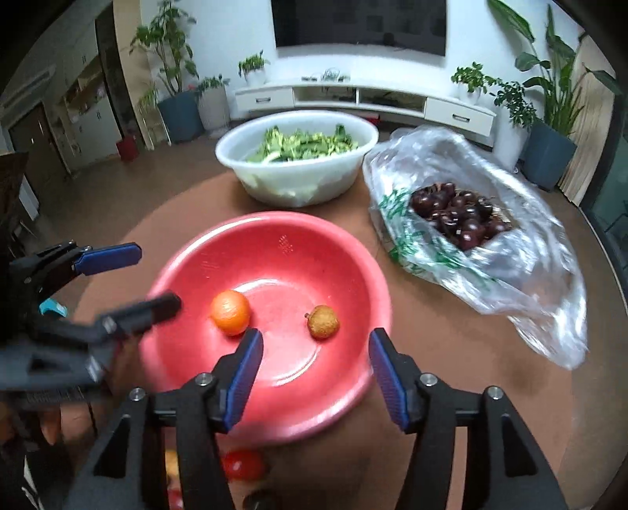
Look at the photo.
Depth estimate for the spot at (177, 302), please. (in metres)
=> Depth: 0.124 metres.
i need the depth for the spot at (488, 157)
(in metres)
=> Maybe 0.194 metres.
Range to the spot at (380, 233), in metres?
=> It's 0.271 metres away.
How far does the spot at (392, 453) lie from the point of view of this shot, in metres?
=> Its depth is about 0.139 metres.
